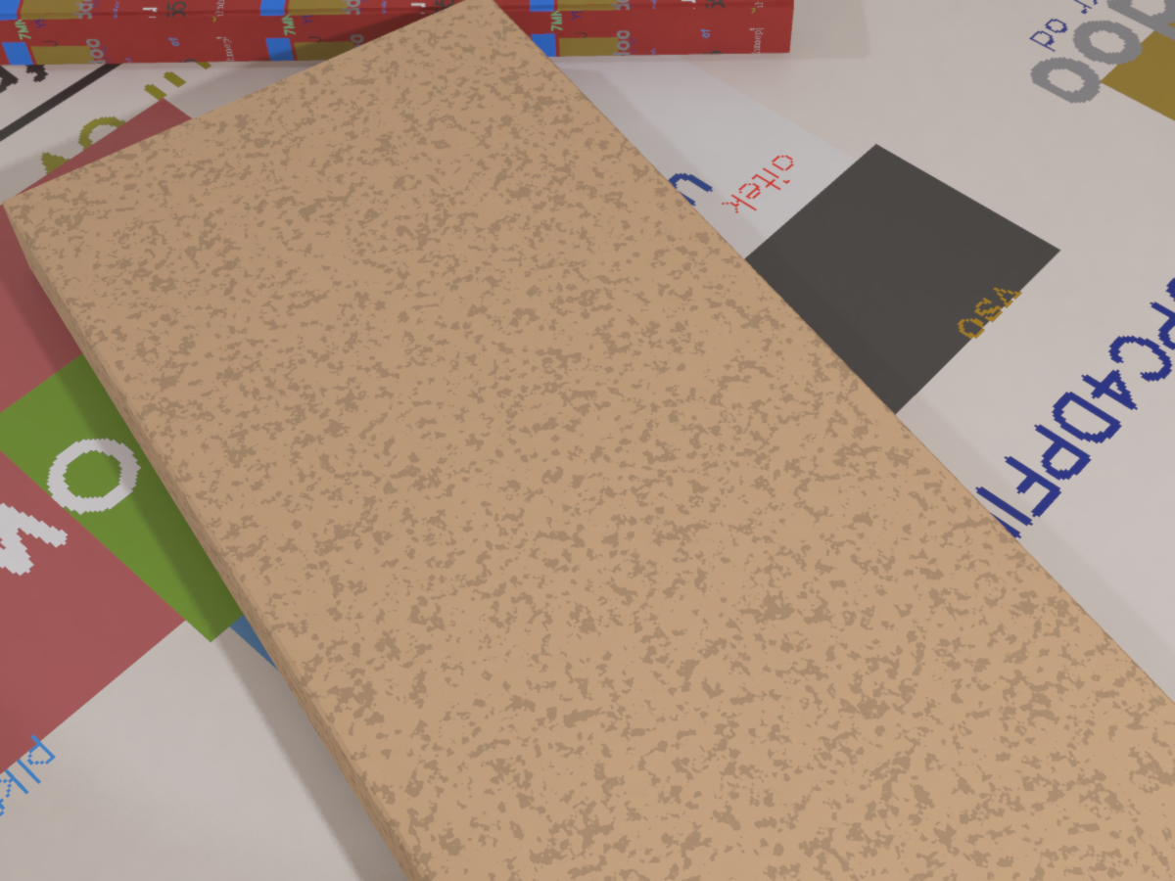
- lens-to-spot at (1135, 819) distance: 26.4 cm
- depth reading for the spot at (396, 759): 27.3 cm
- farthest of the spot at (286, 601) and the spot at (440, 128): the spot at (440, 128)
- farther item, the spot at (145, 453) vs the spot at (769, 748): the spot at (145, 453)
